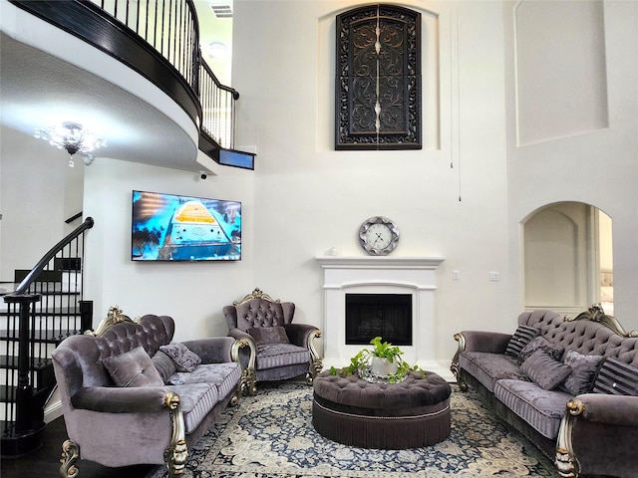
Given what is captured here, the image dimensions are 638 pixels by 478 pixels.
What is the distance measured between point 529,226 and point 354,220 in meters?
2.96

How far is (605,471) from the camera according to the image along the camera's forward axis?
256 cm

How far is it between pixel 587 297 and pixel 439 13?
4.91m

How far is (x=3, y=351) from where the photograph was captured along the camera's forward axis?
12.7 ft

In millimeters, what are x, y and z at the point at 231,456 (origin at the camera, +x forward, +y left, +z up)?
(3094, 674, -1682)

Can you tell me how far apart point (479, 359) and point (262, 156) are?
13.0ft

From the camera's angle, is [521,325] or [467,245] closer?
[521,325]

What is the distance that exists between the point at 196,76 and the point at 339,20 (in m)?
2.87

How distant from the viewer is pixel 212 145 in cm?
520

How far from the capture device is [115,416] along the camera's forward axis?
2.65 m

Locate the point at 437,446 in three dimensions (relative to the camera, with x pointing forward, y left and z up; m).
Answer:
(3.27, -0.96, -1.70)

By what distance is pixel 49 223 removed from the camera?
5.91 m

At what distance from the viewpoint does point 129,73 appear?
2699mm

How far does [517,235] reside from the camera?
5652mm

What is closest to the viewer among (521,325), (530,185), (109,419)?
(109,419)

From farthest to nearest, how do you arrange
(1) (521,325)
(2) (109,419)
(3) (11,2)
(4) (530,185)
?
(4) (530,185)
(1) (521,325)
(2) (109,419)
(3) (11,2)

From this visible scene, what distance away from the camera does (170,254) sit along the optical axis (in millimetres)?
5000

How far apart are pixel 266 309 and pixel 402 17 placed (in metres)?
4.79

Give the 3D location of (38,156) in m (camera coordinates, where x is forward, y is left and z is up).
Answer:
(5.84, 4.09, 1.20)

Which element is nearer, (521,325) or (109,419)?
(109,419)

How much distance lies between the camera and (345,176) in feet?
19.4

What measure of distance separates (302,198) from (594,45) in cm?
422

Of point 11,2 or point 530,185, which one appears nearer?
point 11,2
